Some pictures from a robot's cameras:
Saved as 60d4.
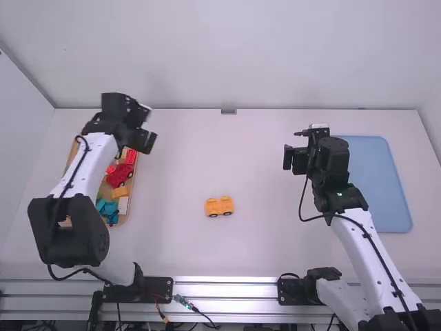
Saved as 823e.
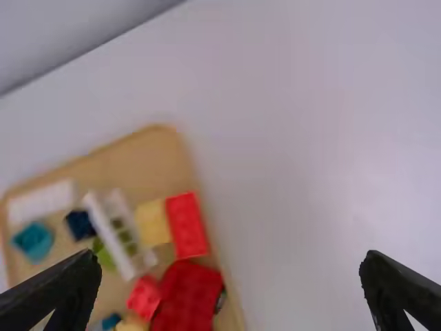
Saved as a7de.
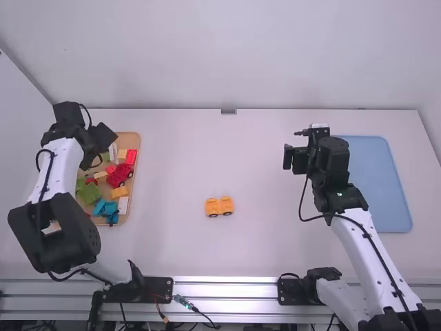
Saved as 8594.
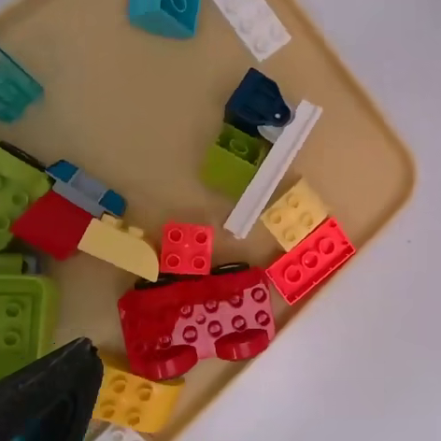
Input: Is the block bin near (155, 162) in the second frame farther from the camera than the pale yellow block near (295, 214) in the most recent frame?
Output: Yes.
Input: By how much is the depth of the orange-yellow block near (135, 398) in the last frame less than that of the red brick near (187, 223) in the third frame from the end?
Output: 0.045 meters.
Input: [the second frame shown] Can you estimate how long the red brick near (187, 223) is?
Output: 0.064 meters.
